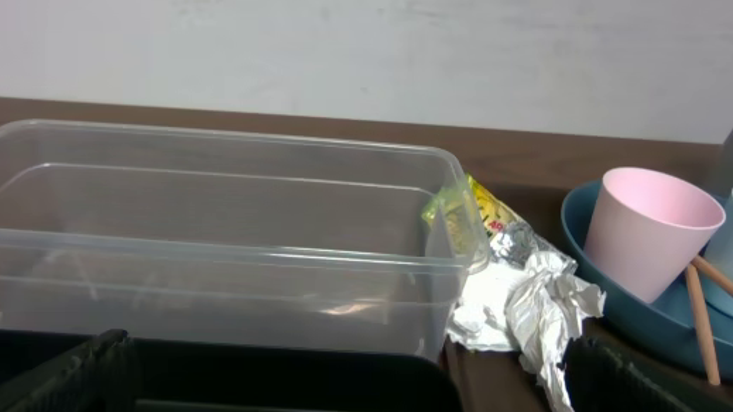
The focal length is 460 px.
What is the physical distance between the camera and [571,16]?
21.67 inches

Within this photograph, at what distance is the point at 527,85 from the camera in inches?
23.48

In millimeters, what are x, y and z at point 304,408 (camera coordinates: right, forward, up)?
(-35, 257, -113)

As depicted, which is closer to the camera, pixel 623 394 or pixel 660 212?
pixel 623 394

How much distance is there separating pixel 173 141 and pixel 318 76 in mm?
297

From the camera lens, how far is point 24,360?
0.770ft

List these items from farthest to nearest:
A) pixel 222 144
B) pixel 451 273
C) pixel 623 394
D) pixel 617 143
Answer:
pixel 617 143, pixel 222 144, pixel 451 273, pixel 623 394

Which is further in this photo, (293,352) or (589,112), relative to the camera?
(589,112)

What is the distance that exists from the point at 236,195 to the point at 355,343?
0.149 m

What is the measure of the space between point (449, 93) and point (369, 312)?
419 millimetres

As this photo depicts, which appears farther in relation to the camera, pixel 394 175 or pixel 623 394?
pixel 394 175

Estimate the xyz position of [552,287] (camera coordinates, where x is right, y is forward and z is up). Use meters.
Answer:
(0.116, 0.290, -0.051)

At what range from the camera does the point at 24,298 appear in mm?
240

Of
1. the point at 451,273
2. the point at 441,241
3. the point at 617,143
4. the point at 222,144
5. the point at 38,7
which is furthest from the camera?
the point at 617,143

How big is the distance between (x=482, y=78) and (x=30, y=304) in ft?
1.724

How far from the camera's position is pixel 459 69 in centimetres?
58.2

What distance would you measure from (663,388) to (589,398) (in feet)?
0.051

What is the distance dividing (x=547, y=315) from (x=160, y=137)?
0.280 meters

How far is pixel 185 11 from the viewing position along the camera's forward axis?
532 millimetres

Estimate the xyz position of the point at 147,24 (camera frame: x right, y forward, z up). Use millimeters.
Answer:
(-265, 539, 220)

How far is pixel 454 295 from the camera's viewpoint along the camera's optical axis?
243 millimetres

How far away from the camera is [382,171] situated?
339 mm

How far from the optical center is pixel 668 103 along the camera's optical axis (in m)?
0.616
